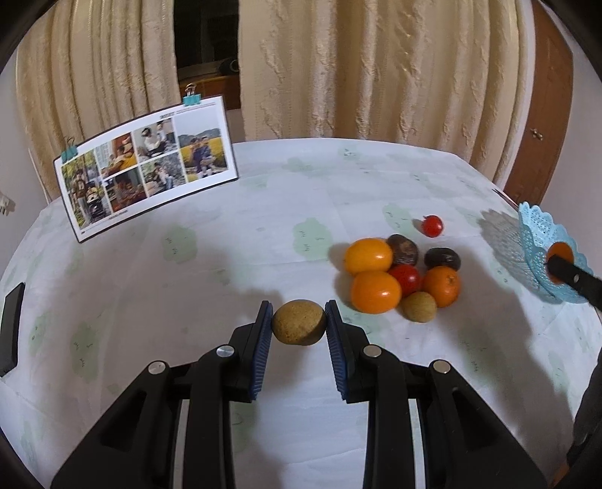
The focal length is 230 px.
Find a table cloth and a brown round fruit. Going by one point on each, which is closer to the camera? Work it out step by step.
Table cloth: pixel (225, 245), depth ≈ 24.2 cm
Brown round fruit: pixel (298, 321), depth ≈ 10.5 cm
Depths: 10.5 < 24.2
Closer: brown round fruit
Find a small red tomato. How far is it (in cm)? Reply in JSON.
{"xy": [432, 225], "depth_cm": 24.9}
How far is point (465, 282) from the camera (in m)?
0.204
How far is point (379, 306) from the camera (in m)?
0.167
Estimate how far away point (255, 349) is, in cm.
7.9
